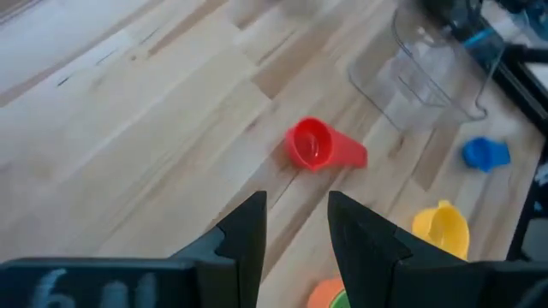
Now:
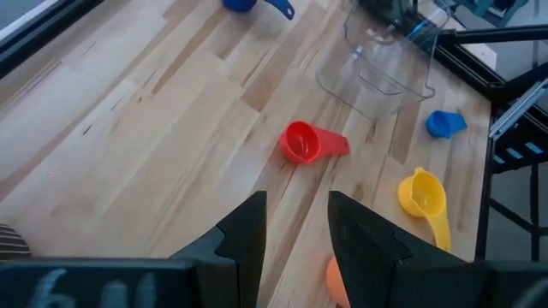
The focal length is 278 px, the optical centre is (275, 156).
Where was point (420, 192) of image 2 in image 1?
[440, 228]
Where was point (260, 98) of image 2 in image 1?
[275, 83]
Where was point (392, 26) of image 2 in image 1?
[449, 27]
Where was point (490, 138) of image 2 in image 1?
[535, 180]
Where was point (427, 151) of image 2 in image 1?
[458, 183]
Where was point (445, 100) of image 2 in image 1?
[491, 126]
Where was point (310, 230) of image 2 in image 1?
[300, 247]
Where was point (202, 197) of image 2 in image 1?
[182, 185]
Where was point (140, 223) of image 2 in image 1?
[102, 202]
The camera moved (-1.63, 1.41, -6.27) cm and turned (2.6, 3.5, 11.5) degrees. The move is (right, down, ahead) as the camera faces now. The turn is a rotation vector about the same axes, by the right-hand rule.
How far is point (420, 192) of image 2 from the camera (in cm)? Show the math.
Same point in image 1: (440, 228)
Lens distortion: small
Without the rotation = (440, 228) rotated by (-2.6, -3.5, -11.5) degrees = (431, 207)
Shift in y = 207 − 192 = 15 px
Pixels from centre = 207 − 156 = 51 px
Depth = (focal length × move down − pixels from centre × move ahead) / shift = (278 × 1.41 − 51 × (-6.27)) / 15 = (391.98 − (-319.77)) / 15 = 711.75 / 15 = 47.5 cm
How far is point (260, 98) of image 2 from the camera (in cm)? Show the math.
Same point in image 1: (275, 83)
Lens distortion: small
Without the rotation = (275, 83) rotated by (-2.6, -3.5, -11.5) degrees = (245, 99)
Shift in x = 245 − 260 = -15 px
Pixels from centre = 245 − 275 = -30 px
Depth = (focal length × move right − pixels from centre × move ahead) / shift = (278 × (-1.63) − (-30) × (-6.27)) / (-15) = (-453.14 − 188.1) / (-15) = -641.24 / (-15) = 42.7 cm
